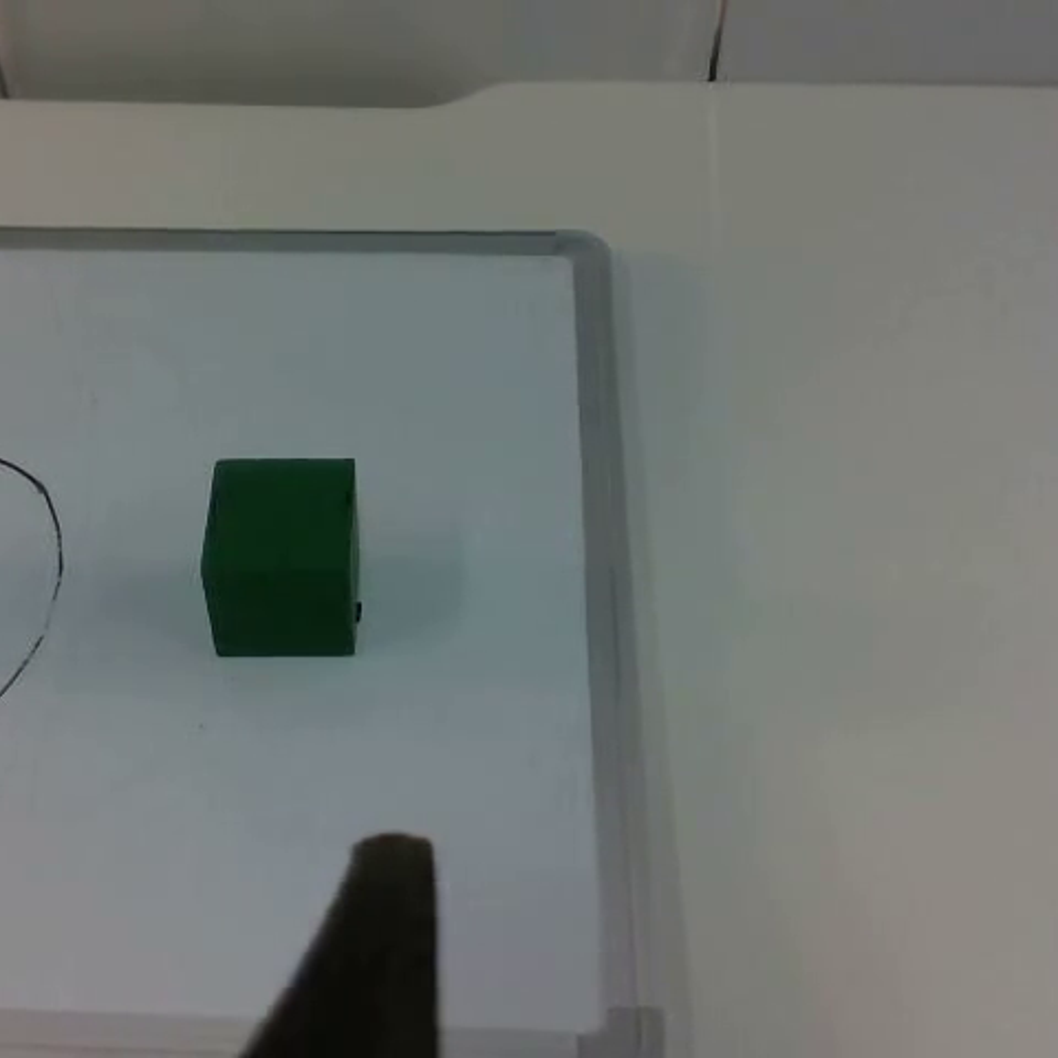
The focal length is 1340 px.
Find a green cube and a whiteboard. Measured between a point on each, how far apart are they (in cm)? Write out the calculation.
Green cube: at (278, 538), depth ≈ 44.3 cm
Whiteboard: at (122, 847), depth ≈ 42.6 cm
Gap across the image ≈ 10.9 cm
Depth gap = 44.3 - 42.6 = 1.7 cm
Straight-line distance = √(gap across the image² + depth gap²) = √(10.9² + 1.7²) = 11.0 cm
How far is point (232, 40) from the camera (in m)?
0.742
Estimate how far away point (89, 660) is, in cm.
47.6
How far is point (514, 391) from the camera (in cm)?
56.1
